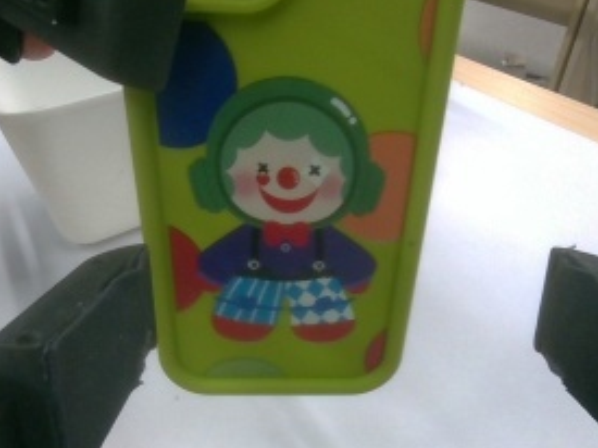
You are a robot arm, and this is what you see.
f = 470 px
Prompt: Which is farther away in this picture, the surface at [555, 177] or the surface at [194, 109]? Tell me briefly.
Response: I think the surface at [555, 177].

Prompt: how far apart the surface at [203, 353] and the case at [285, 251]
Use mm. Tell me briefly.
Response: Just about 40 mm.

Prompt: The case at [285, 251] is how far from the camera? Use mm. Tell me briefly.
Response: It's roughly 120 mm from the lens.

Prompt: What distance is the surface at [203, 353] from the camera at? Use mm. Tell me briefly.
Response: 132 mm from the camera.

Prompt: Which is nearer in depth, the surface at [533, 59] or the surface at [146, 314]? Tell me briefly.
Response: The surface at [146, 314] sits closer.

Prompt: Along the viewing direction, how far away is the surface at [59, 351]? Use mm. Tell me briefly.
Response: 64 mm, roughly.

Prompt: Estimate the camera's range to the surface at [133, 288]. Use mm. Tell me briefly.
Response: Approximately 85 mm.

